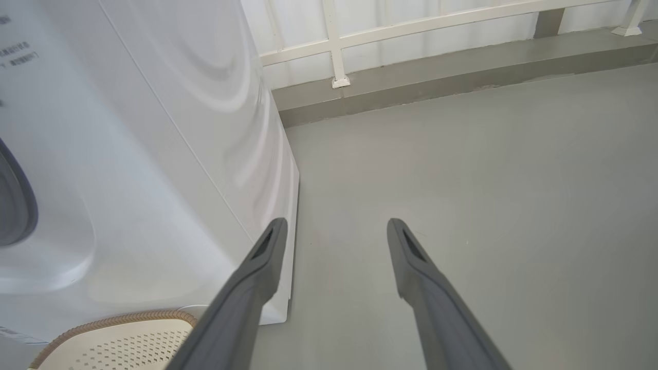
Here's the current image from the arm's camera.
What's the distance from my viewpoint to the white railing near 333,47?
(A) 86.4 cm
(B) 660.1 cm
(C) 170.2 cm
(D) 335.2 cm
A

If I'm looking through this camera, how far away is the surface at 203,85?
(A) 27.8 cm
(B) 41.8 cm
A

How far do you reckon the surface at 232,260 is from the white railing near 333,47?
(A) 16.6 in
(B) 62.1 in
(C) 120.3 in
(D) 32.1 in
D

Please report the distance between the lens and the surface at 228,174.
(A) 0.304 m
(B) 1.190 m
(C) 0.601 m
A

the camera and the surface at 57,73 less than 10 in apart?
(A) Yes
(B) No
A

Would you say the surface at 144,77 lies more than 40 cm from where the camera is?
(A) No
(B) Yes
A

